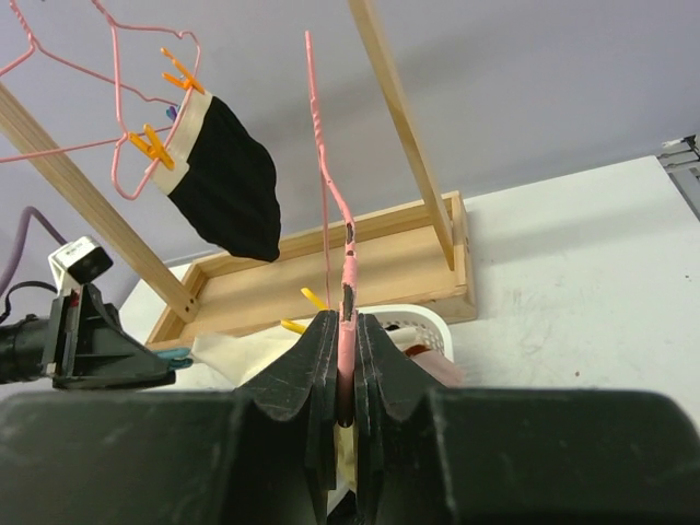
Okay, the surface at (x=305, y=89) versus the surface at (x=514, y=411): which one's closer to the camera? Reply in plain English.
Going with the surface at (x=514, y=411).
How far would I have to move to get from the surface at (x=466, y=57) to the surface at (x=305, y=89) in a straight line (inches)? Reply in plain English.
They're about 10.5 inches apart.
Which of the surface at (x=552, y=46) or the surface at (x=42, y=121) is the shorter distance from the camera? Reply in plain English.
It looks like the surface at (x=552, y=46) is nearer.
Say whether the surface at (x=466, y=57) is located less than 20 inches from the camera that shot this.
no
